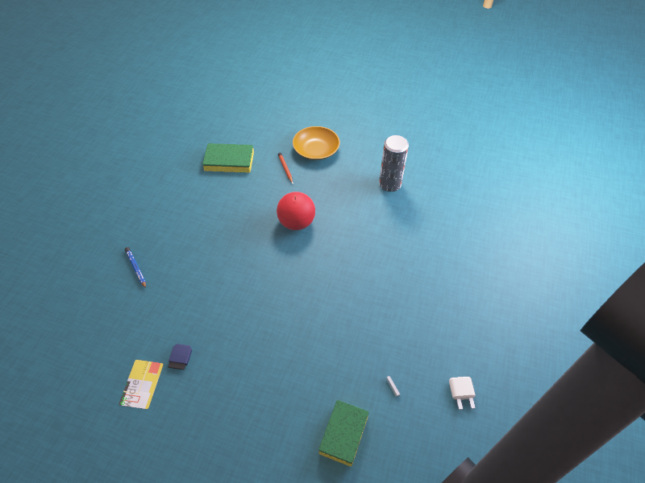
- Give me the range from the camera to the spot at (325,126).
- Estimated at 1368 mm.
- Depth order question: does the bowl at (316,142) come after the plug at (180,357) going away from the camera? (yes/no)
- Yes.
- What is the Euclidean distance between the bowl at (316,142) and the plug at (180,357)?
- Around 630 mm.
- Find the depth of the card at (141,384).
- I'd say 953 mm.
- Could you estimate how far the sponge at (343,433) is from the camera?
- Estimated at 881 mm.
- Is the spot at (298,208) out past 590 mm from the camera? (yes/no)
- Yes.
